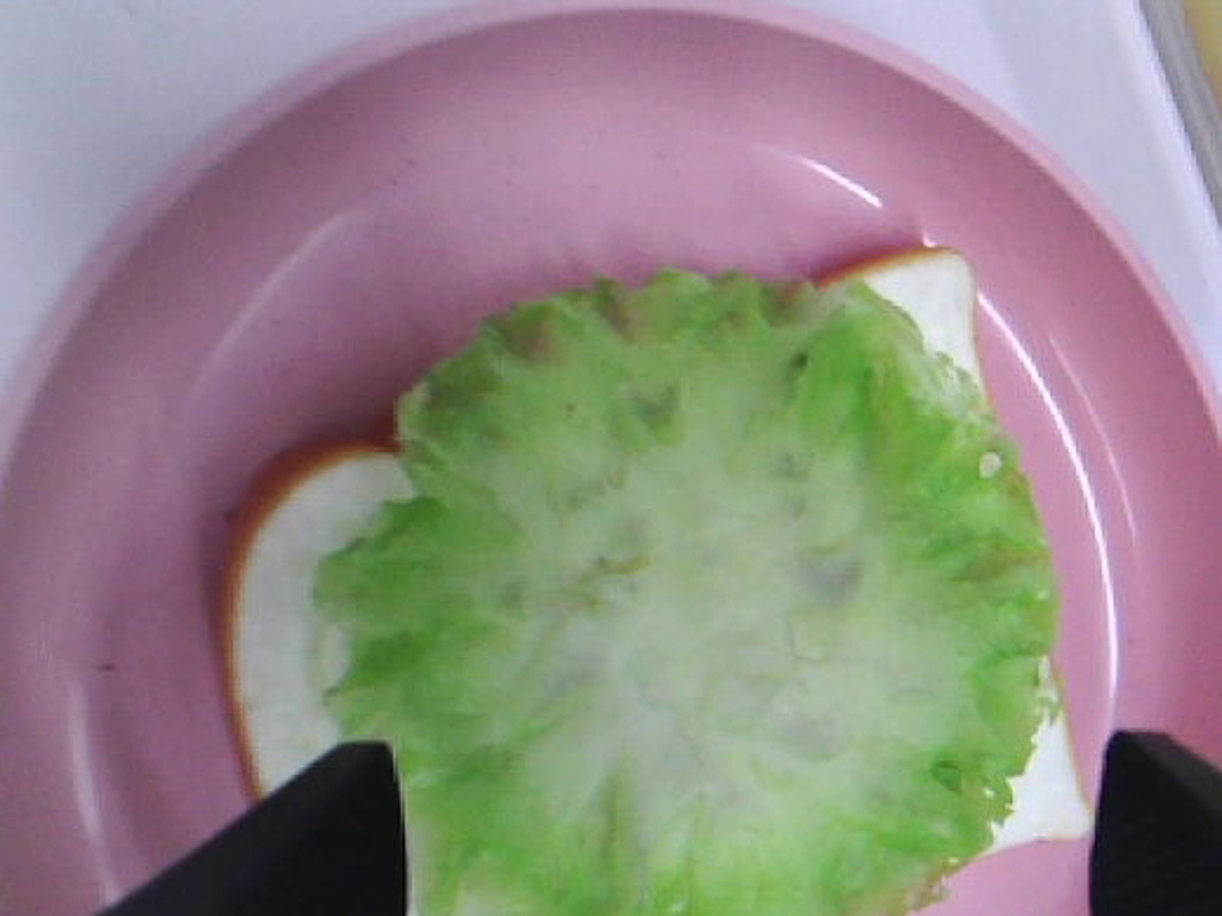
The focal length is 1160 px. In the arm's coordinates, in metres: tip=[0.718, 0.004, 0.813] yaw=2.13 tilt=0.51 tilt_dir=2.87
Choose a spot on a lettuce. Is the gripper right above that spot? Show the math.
Lettuce: at (700, 613)
Spot straight below the gripper: (598, 718)
Error right in the picture ≈ 0.015 m
Error up in the picture ≈ 0.015 m
Picture right, in the arm's axes = (cos(yaw), sin(yaw)) = (cos(2.13), sin(2.13)) = (-0.531, 0.848)
Picture up, in the arm's axes = (-sin(yaw), cos(yaw)) = (-0.848, -0.531)
Move = error right * picture right + error up * picture up = 0.015 * (-0.531, 0.848) + 0.015 * (-0.848, -0.531) = (-0.021, 0.005) m
Target = tip + move = (0.718, 0.004) + (-0.021, 0.005) = (0.697, 0.009) m
Distance to move = sqrt((-0.021)^2 + 0.005^2) = 0.022 m
Lined up (within 0.02 m)? 0.022 >= 0.02, so no
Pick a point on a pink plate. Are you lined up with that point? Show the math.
Pink plate: at (481, 158)
Spot straight below the gripper: (598, 718)
Error right in the picture ≈ -0.015 m
Error up in the picture ≈ 0.083 m
Picture right, in the arm's axes = (cos(yaw), sin(yaw)) = (cos(2.13), sin(2.13)) = (-0.531, 0.848)
Picture up, in the arm's axes = (-sin(yaw), cos(yaw)) = (-0.848, -0.531)
Move = error right * picture right + error up * picture up = -0.015 * (-0.531, 0.848) + 0.083 * (-0.848, -0.531) = (-0.062, -0.057) m
Target = tip + move = (0.718, 0.004) + (-0.062, -0.057) = (0.656, -0.053) m
Distance to move = sqrt((-0.062)^2 + (-0.057)^2) = 0.084 m
Lined up (within 0.02 m)? 0.084 >= 0.02, so no
